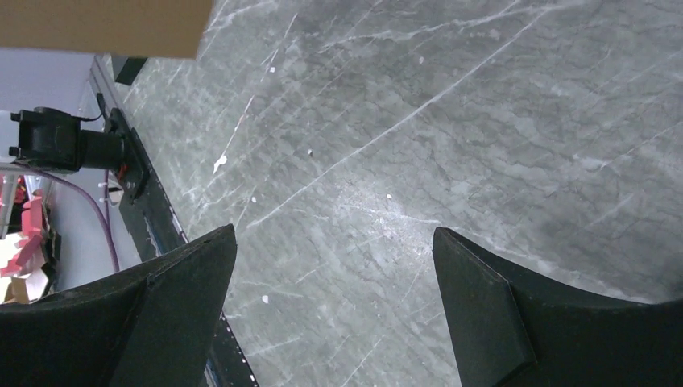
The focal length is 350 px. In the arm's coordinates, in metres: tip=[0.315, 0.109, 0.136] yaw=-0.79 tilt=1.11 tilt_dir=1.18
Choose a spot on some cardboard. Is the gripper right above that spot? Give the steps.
Cardboard: pixel (124, 27)
Going straight down, the gripper lands at: (449, 232)
Gap right in the picture ≈ -0.172 m
Gap up in the picture ≈ 0.143 m
Picture right, in the arm's axes = (cos(yaw), sin(yaw)) = (cos(-0.79), sin(-0.79)) = (0.704, -0.710)
Picture up, in the arm's axes = (-sin(yaw), cos(yaw)) = (0.710, 0.704)
Move = gap right × picture right + gap up × picture up = -0.172 × (0.704, -0.710) + 0.143 × (0.710, 0.704) = (-0.020, 0.223) m
Target = tip + move = (0.315, 0.109) + (-0.020, 0.223) = (0.295, 0.332) m
Distance to move = √((-0.020)² + 0.223²) = 0.224 m
Lined up (within 0.02 m)? 0.224 ≥ 0.02, so no
